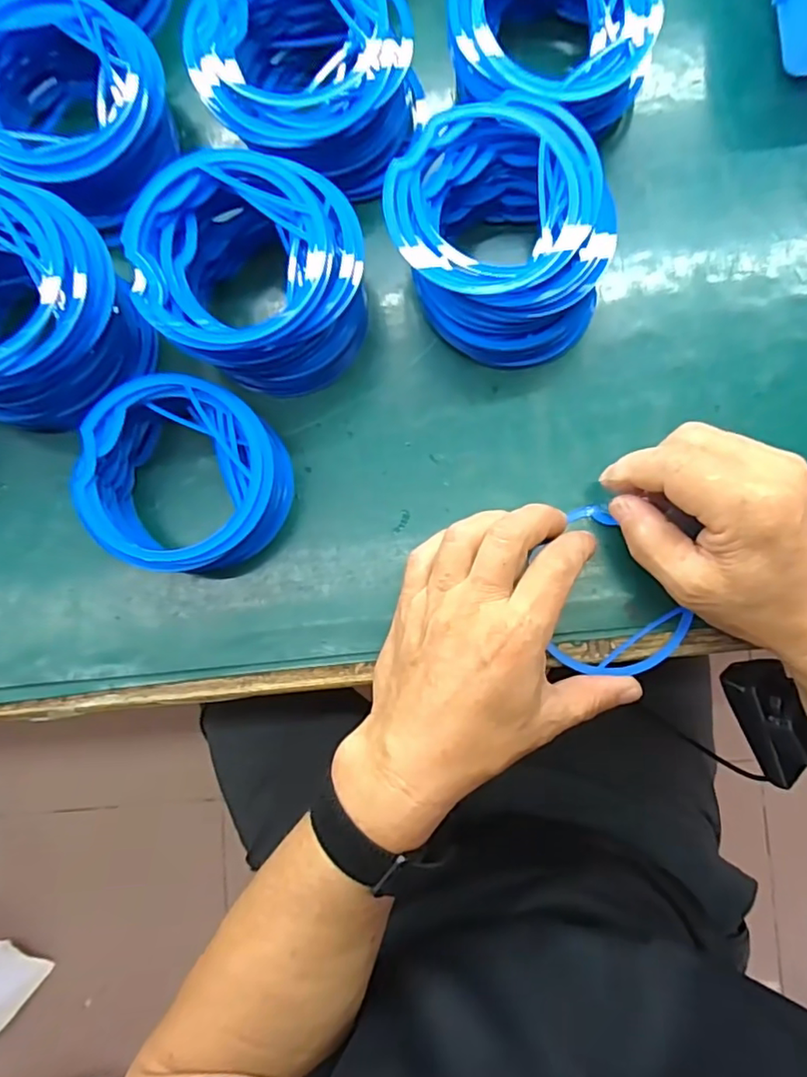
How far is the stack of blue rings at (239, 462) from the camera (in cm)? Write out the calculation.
Endpoints: (70, 477), (293, 477)
Physical span ~ 11.9 cm
Span in the image = 293 - 70 = 223 px
Focal length ~ 580 px
Depth = focal length * physical span / span in the image = 580 * 11.9 / 223 = 31.0 cm
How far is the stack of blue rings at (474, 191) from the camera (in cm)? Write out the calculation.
Endpoints: (500, 101), (500, 368)
Physical span ~ 14.2 cm
Span in the image = 368 - 101 = 267 px
Depth = focal length * physical span / span in the image = 580 * 14.2 / 267 = 30.8 cm
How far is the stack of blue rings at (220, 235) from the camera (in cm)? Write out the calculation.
Endpoints: (246, 149), (248, 388)
Physical span ~ 12.6 cm
Span in the image = sqrt((248 - 246)**2 + (388 - 149)**2) = 239 px
Depth = focal length * physical span / span in the image = 580 * 12.6 / 239 = 30.6 cm
